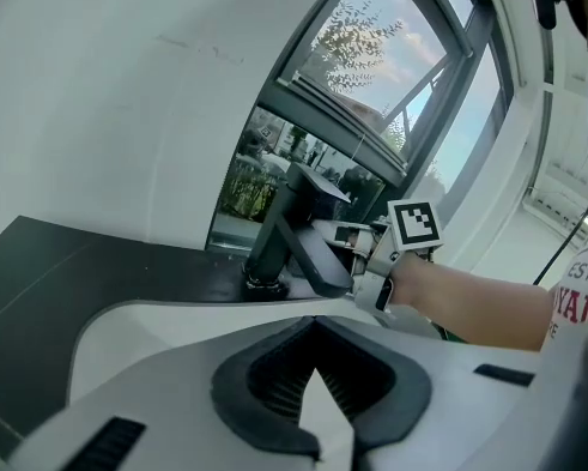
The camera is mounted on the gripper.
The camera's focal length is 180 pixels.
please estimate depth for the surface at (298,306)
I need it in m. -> 0.291 m
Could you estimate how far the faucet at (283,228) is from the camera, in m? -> 0.210 m
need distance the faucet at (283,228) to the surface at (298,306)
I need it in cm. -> 15.0 cm
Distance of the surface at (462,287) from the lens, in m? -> 0.164 m
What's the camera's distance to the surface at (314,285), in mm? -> 152 mm
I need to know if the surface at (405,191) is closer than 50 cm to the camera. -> no
